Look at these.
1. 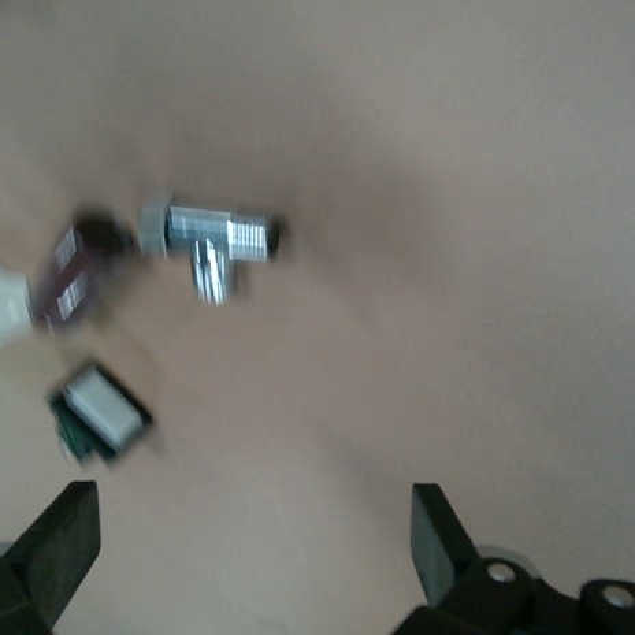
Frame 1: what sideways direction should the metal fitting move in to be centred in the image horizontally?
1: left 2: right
2

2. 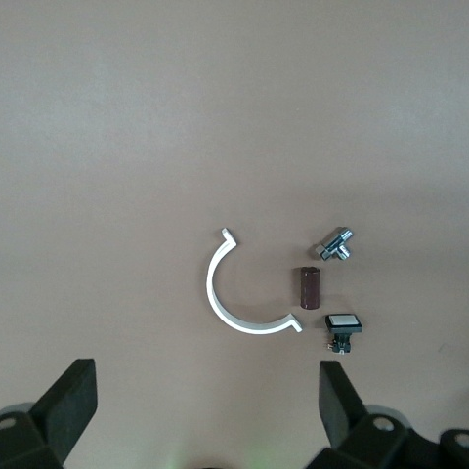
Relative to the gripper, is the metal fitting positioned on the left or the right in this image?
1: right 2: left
1

